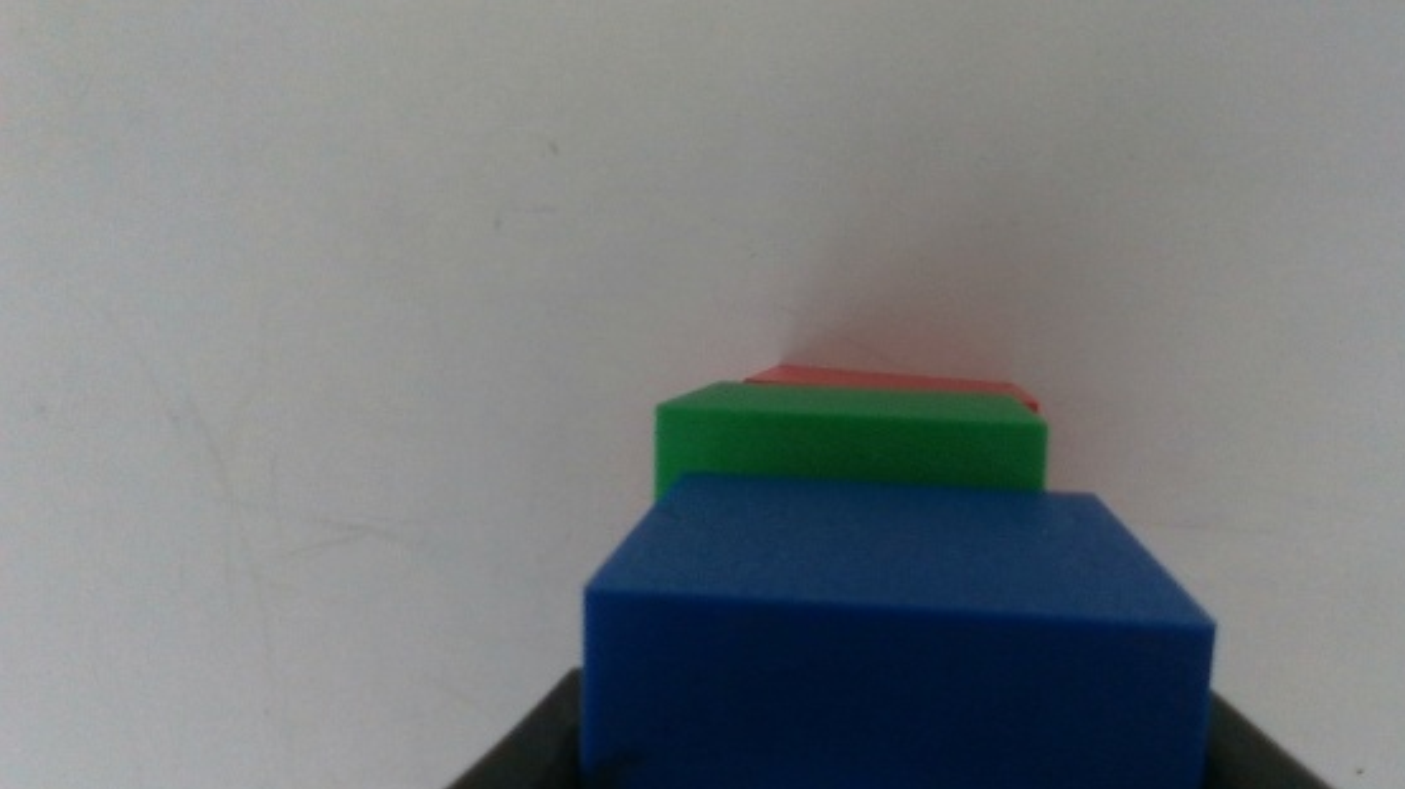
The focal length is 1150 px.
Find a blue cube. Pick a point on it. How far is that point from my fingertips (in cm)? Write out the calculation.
Where the fingertips would meet: pixel (873, 754), depth ≈ 11.9 cm
Blue cube: pixel (901, 681), depth ≈ 9.4 cm
Forward = object depth - fingertip depth = 9.4 - 11.9 = -2.5 cm
Right of the fingertips ≈ 0.1 cm
Down from the fingertips ≈ -1.2 cm
Total distance = √(forward² + right² + down²) = √((-2.5)² + 0.1² + (-1.2)²) = 2.8 cm
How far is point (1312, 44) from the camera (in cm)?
22.3
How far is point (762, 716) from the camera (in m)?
0.10
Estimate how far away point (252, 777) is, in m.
0.26
